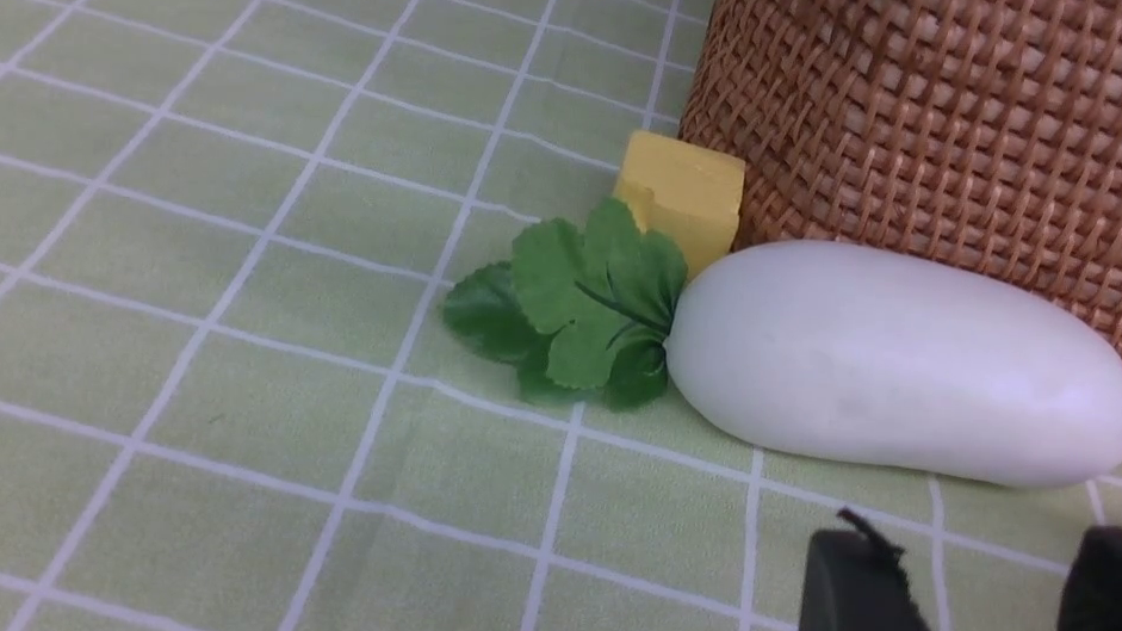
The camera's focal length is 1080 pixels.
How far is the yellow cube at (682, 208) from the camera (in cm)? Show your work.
True span ≈ 3.4 cm
Edges: (615, 188), (738, 226)
Apparent span = √((738 - 615)² + (226 - 188)²) = 129 px
Distance = focal length · true span / apparent span = 1080 · 3.4 / 129 = 28.5 cm
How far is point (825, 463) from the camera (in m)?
0.274
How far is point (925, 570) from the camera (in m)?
0.256
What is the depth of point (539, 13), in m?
0.408
